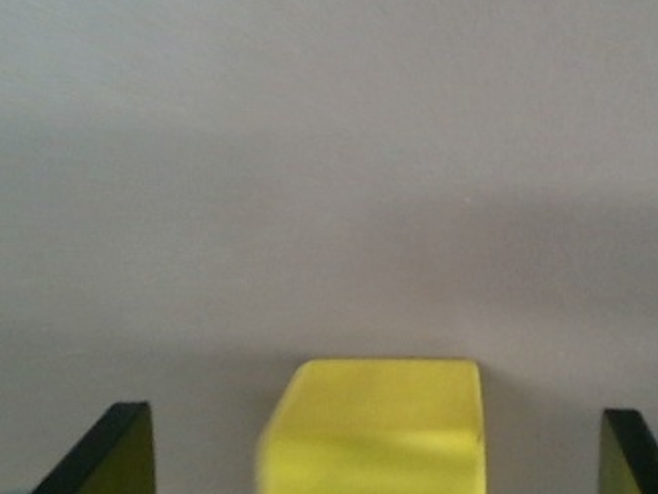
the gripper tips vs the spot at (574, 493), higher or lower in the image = higher
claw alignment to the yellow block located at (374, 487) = 0.1 inches to the left; 0.5 inches down
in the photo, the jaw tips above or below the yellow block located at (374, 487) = above
